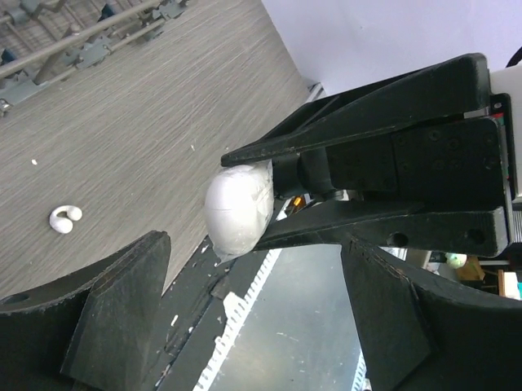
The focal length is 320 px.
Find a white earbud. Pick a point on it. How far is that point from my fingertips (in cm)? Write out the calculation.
Where the fingertips would meet: pixel (254, 236), depth ≈ 14.9 cm
White earbud: pixel (62, 224), depth ≈ 29.1 cm
Ahead = object depth − fingertip depth = 29.1 − 14.9 = 14.2 cm
Right of the fingertips ≈ -17.9 cm
Down from the fingertips ≈ 0.7 cm
Straight-line distance = √(ahead² + right² + down²) = √(14.2² + (-17.9)² + 0.7²) = 22.9 cm
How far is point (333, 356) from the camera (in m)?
0.601
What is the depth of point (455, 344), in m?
0.060
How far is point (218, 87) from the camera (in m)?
0.488
